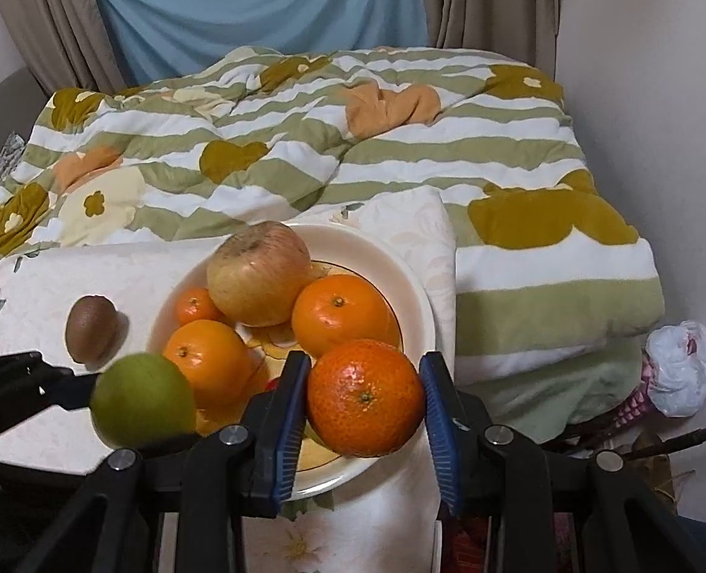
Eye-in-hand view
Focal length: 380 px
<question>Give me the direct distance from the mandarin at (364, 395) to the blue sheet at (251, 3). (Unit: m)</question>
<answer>1.527 metres</answer>
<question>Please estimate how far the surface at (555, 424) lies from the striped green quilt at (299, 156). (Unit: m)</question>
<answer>0.616 metres</answer>
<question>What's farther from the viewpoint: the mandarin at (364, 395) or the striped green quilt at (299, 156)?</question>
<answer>The striped green quilt</answer>
